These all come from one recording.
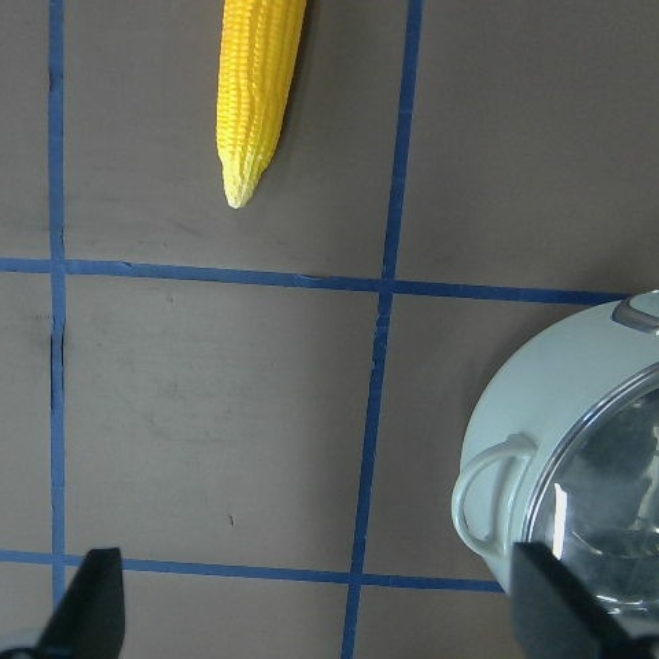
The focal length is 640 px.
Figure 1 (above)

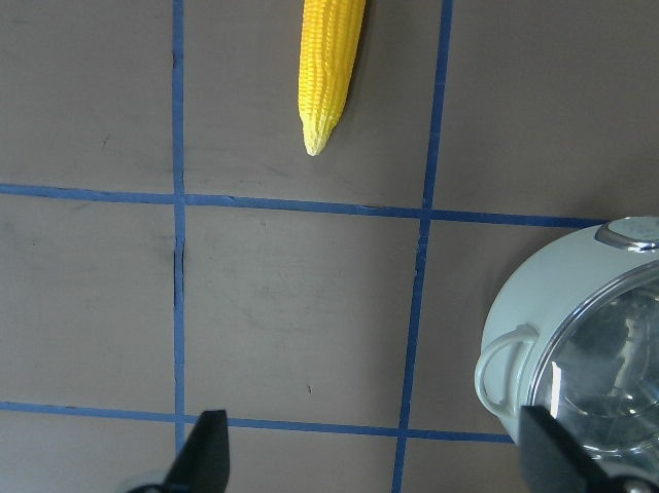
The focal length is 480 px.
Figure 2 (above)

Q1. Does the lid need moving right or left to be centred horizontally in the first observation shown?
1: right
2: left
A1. 2

